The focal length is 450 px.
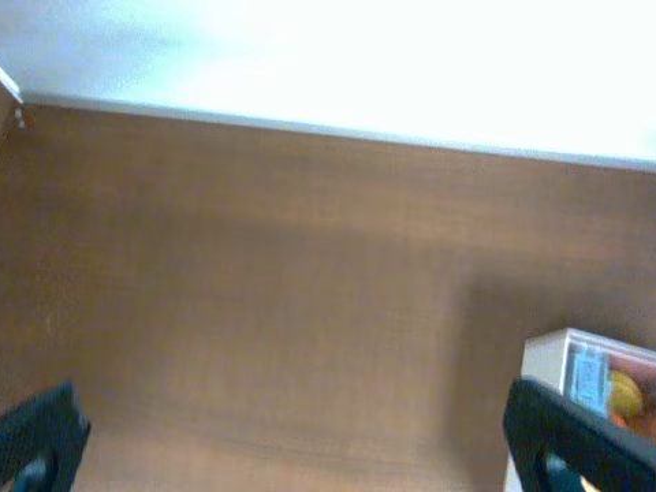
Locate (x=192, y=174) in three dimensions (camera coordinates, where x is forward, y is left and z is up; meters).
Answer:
(0.584, 0.183, 0.096)

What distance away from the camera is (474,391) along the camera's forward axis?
0.498 metres

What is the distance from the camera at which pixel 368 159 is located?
0.597 metres

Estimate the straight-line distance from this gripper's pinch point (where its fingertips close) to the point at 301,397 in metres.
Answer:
0.418

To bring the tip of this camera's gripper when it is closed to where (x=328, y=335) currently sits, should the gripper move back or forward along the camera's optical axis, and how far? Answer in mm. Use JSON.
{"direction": "forward", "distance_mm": 421}

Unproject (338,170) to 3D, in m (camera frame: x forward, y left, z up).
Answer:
(0.591, -0.013, 0.100)

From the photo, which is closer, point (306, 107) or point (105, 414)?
point (105, 414)

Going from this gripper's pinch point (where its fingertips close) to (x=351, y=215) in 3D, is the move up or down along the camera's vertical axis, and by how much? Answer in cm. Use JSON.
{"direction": "up", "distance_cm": 7.3}

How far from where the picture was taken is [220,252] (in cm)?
54.7

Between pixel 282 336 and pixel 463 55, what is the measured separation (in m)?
0.364

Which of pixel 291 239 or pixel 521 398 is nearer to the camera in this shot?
pixel 521 398

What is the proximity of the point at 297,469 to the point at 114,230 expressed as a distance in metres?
0.364

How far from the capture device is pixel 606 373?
43.5 centimetres

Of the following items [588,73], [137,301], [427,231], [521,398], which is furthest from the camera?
[427,231]

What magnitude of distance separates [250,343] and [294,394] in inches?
2.97

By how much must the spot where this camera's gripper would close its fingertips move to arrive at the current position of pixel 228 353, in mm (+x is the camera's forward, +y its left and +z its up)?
(410, 107, -90)

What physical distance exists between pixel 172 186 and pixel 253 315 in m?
0.207

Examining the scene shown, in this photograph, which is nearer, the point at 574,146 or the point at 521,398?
the point at 521,398

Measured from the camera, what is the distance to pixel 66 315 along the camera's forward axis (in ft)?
1.689

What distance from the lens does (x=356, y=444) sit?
475 mm

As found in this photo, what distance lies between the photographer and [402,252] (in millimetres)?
552

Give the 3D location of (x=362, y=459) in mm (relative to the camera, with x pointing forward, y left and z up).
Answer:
(470, -36, -226)

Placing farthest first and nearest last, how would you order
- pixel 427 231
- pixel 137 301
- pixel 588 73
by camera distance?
1. pixel 427 231
2. pixel 137 301
3. pixel 588 73

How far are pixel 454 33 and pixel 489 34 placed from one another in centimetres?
3.4

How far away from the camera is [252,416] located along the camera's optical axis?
48.1 centimetres

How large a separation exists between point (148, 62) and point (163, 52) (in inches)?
1.24

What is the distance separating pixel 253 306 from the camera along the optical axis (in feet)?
1.722
